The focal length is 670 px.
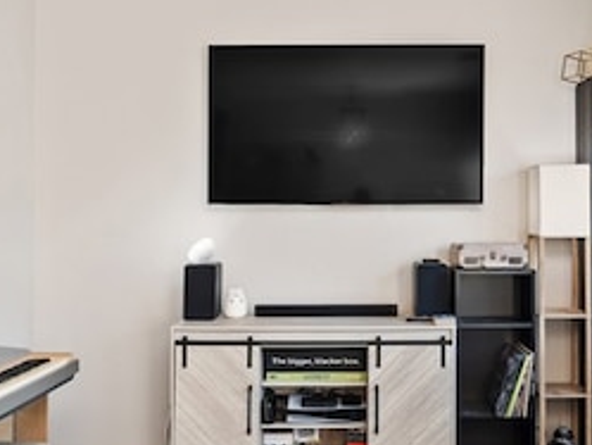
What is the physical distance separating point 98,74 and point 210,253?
114 cm

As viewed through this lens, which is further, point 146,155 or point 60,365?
point 146,155

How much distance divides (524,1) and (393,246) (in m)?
1.48

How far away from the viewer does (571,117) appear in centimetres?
345

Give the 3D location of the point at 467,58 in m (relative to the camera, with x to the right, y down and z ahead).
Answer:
(0.91, -0.87, 3.44)

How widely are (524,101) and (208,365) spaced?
83.2 inches

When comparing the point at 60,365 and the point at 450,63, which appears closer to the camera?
the point at 60,365

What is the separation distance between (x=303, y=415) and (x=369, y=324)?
54cm

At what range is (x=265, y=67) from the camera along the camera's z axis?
352 centimetres

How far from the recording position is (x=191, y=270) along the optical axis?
3313mm

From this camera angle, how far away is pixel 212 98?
3552 mm

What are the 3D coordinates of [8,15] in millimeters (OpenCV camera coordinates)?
(-1412, -1029, 3424)

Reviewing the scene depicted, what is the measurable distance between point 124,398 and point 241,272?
0.91m

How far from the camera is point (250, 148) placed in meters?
3.54

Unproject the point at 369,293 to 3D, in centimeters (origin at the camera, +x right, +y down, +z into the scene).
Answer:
(41, 38, 355)

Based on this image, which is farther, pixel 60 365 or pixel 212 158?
pixel 212 158

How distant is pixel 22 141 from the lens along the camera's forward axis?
140 inches

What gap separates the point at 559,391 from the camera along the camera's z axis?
3.18 metres

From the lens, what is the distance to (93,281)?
145 inches

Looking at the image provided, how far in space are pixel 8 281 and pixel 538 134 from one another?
9.23 ft

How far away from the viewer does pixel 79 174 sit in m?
3.69
